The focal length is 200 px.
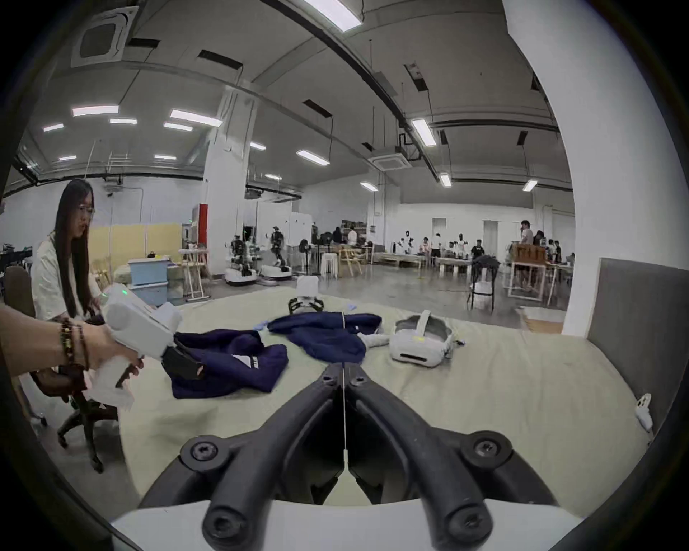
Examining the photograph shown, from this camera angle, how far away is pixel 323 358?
1.806 ft

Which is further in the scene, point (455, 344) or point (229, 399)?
point (455, 344)

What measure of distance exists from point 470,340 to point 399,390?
1.428ft

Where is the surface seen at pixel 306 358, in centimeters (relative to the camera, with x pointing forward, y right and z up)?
(56.3, -11.2, -24.3)

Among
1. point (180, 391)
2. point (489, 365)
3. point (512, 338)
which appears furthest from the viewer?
point (512, 338)

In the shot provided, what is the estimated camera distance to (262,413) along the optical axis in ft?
1.097

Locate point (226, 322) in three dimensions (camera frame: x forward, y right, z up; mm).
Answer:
(820, -536, -211)

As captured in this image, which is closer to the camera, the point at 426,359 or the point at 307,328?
the point at 426,359

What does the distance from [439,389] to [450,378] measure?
0.070m

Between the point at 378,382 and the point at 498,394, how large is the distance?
319 mm

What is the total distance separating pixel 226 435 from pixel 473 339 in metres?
0.841

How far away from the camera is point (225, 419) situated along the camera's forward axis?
295 millimetres

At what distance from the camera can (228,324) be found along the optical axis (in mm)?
803

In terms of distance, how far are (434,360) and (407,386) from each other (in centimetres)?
12.9

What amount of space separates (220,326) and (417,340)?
2.561 feet

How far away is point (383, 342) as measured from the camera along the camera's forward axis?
0.642 metres

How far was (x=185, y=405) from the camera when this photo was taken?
0.293 meters

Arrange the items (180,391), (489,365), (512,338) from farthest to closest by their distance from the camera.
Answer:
1. (512,338)
2. (489,365)
3. (180,391)

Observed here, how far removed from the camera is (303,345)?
1.967 feet

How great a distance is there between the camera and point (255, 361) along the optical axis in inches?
18.28

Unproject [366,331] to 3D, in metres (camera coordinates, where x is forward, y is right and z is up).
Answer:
(0.777, 0.087, -0.219)

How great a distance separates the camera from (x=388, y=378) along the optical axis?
1.575 ft

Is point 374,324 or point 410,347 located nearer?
point 410,347
